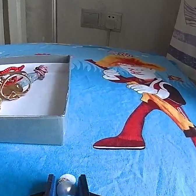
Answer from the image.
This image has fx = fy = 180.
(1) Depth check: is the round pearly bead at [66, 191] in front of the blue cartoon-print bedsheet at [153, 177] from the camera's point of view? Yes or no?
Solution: yes
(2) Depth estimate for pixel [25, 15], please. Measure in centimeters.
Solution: Depth: 77.3 centimeters.
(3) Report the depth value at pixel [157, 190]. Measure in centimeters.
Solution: Approximately 12.8 centimeters.
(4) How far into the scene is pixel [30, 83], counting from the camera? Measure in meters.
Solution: Its depth is about 0.245 meters.
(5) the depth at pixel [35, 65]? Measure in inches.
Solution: Its depth is about 11.2 inches.
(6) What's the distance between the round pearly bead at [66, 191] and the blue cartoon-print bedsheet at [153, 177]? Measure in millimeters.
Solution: 77 millimeters or so.
